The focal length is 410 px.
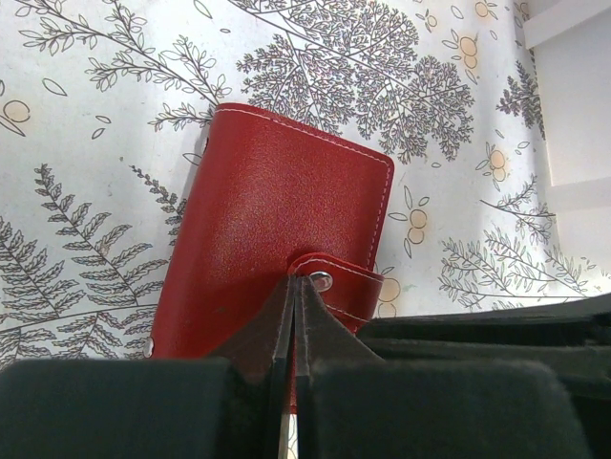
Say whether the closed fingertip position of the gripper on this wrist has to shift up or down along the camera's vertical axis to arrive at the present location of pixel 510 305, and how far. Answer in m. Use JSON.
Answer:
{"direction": "down", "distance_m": 0.019}

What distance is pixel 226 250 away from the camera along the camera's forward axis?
0.14m

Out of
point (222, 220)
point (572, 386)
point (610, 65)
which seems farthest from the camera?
point (610, 65)

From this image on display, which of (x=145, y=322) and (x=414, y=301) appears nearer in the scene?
(x=145, y=322)

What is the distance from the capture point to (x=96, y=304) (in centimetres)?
13.9

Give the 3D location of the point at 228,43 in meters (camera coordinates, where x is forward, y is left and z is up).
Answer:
(0.163, 0.031, 0.074)

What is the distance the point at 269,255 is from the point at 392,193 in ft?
0.24

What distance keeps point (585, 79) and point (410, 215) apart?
11.2cm

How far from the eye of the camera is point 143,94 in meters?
0.15

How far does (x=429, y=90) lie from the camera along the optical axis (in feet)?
0.66

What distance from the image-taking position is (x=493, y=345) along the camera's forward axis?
0.12 m

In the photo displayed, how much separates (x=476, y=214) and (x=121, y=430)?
0.20 metres

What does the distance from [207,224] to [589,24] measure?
0.666 feet

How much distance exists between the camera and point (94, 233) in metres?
0.14

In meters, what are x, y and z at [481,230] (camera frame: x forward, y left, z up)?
(0.208, -0.089, -0.001)

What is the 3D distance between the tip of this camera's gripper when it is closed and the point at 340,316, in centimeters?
2.2

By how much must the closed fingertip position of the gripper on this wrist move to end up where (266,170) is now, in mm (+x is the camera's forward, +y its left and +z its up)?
(-3, 11, 41)

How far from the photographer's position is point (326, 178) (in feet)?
0.51

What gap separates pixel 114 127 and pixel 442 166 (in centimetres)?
14.6

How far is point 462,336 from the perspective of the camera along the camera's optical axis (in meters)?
0.13

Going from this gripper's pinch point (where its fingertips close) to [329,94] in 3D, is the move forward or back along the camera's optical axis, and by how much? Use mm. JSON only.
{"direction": "forward", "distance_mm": 30}

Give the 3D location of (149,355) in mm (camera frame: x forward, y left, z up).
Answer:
(144, 55, -44)

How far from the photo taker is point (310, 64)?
0.18 m

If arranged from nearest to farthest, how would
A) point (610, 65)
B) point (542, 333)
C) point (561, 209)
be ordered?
point (542, 333) → point (610, 65) → point (561, 209)

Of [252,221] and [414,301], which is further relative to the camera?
[414,301]

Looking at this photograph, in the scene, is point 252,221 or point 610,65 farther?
point 610,65

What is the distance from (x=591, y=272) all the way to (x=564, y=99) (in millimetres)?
101
